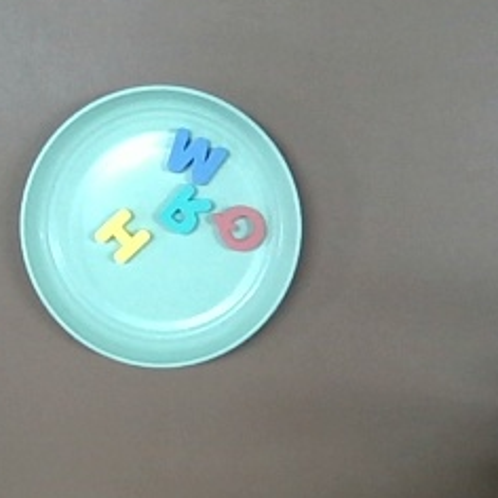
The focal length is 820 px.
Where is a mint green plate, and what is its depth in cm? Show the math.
Location: (186, 300)
Endpoints: (161, 87), (161, 366)
Size in the image = 366 − 87 = 279 px
True size ≈ 19.8 cm
Distance = focal length × true size ÷ size in the image = 820 × 19.8 ÷ 279 = 58.2 cm
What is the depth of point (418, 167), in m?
0.59
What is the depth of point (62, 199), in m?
0.59
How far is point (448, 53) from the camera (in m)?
0.57
